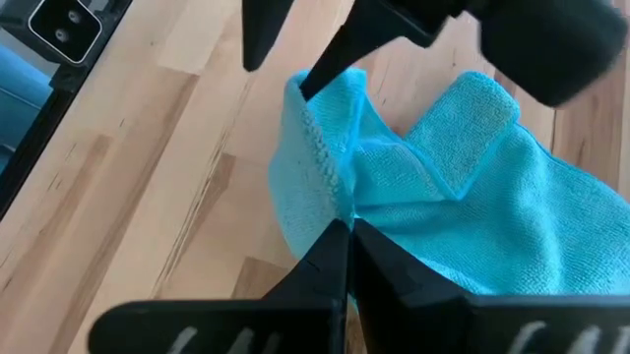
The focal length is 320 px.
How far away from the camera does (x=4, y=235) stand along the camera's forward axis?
0.756 ft

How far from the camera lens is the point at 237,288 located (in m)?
0.21

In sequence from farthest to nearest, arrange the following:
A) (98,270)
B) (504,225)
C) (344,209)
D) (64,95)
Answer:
(64,95) → (98,270) → (504,225) → (344,209)

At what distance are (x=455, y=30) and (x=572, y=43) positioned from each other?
176 millimetres

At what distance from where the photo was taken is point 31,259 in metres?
0.22

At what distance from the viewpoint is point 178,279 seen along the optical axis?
21.2cm

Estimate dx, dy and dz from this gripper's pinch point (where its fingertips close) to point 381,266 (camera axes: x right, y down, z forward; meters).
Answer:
(0.004, 0.001, -0.039)

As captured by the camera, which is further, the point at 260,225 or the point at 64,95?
the point at 64,95

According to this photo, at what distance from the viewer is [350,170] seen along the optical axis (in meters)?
0.20

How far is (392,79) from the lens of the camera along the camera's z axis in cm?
24.5

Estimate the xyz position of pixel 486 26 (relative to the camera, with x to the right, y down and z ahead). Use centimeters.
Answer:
(5.9, -5.3, 11.0)

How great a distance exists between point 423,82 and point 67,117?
286 millimetres

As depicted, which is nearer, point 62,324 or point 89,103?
point 62,324

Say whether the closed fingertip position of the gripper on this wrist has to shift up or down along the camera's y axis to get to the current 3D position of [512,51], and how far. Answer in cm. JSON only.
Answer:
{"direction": "up", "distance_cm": 6.2}

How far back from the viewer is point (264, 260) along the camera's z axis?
21.2 centimetres

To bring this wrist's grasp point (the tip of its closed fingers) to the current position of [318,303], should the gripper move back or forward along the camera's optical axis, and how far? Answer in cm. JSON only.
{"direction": "back", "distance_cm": 7.3}

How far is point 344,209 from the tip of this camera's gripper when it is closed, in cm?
0.8

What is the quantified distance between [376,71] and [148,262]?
0.714ft

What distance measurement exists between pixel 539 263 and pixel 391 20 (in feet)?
0.52

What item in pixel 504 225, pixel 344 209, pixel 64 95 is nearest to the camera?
pixel 344 209

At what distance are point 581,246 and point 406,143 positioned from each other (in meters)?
0.12

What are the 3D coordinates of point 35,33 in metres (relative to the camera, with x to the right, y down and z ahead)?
(-0.194, -0.099, 0.217)

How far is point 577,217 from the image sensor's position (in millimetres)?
194

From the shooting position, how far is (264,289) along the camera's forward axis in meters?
0.21

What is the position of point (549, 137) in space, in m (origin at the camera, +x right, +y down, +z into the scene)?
(0.164, -0.029, 0.222)

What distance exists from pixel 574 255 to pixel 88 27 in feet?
1.23

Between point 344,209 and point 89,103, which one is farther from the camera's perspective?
point 89,103
